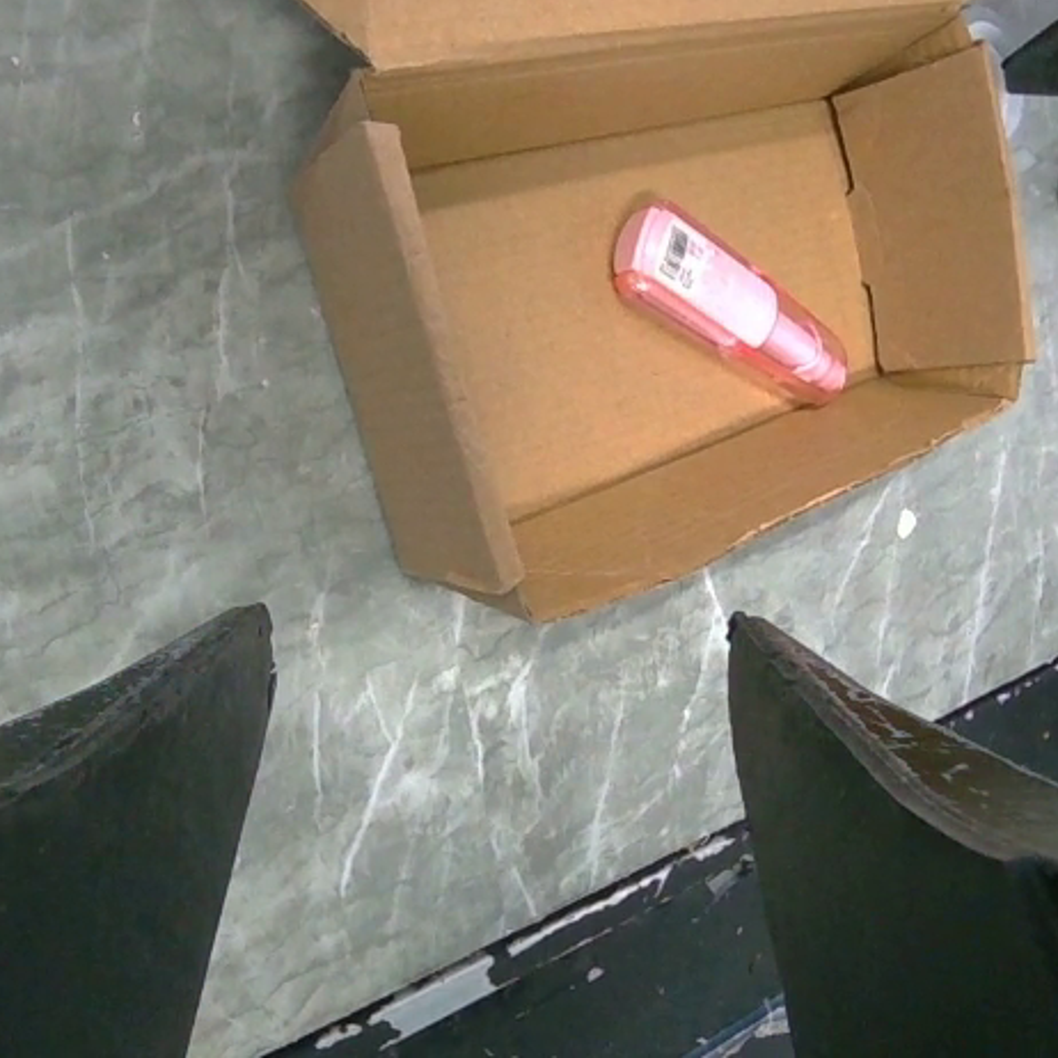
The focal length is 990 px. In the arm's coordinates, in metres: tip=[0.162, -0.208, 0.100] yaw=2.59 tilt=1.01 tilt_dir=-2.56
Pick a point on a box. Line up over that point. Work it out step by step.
Box: pixel (766, 90)
Where the gripper would land: (291, 584)
Error right in the picture ≈ 0.123 m
Error up in the picture ≈ 0.133 m
Picture right, in the arm's axes = (cos(yaw), sin(yaw)) = (cos(2.59), sin(2.59)) = (-0.852, 0.524)
Picture up, in the arm's axes = (-sin(yaw), cos(yaw)) = (-0.524, -0.852)
Move = error right × picture right + error up × picture up = 0.123 × (-0.852, 0.524) + 0.133 × (-0.524, -0.852) = (-0.174, -0.049) m
Target = tip + move = (0.162, -0.208) + (-0.174, -0.049) = (-0.012, -0.257) m
Distance to move = √((-0.174)² + (-0.049)²) = 0.181 m
Lined up to begin with (within 0.02 m)? 0.181 ≥ 0.02, so no
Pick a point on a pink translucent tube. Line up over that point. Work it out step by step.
Pink translucent tube: pixel (685, 278)
Where the gripper would land: (291, 584)
Error right in the picture ≈ 0.096 m
Error up in the picture ≈ 0.078 m
Picture right, in the arm's axes = (cos(yaw), sin(yaw)) = (cos(2.59), sin(2.59)) = (-0.852, 0.524)
Picture up, in the arm's axes = (-sin(yaw), cos(yaw)) = (-0.524, -0.852)
Move = error right × picture right + error up × picture up = 0.096 × (-0.852, 0.524) + 0.078 × (-0.524, -0.852) = (-0.123, -0.016) m
Target = tip + move = (0.162, -0.208) + (-0.123, -0.016) = (0.039, -0.224) m
Distance to move = √((-0.123)² + (-0.016)²) = 0.124 m
Lined up to begin with (within 0.02 m)? 0.124 ≥ 0.02, so no
